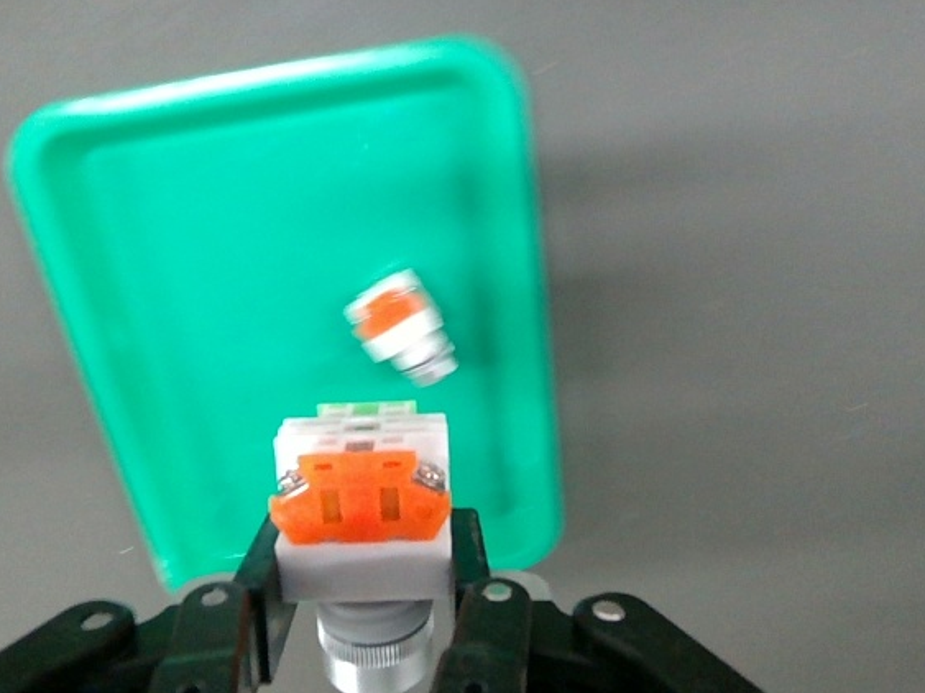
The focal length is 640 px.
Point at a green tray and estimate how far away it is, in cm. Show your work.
Location: (209, 217)
Edges: (73, 345), (544, 296)
Span in pixels = √((544 − 73)² + (345 − 296)²) = 474 px
True span ≈ 26.8 cm
Depth = focal length × true span / span in pixels = 640 × 26.8 / 474 = 36.2 cm
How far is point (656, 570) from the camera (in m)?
0.47
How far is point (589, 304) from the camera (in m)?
0.39
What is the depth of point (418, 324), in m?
0.36
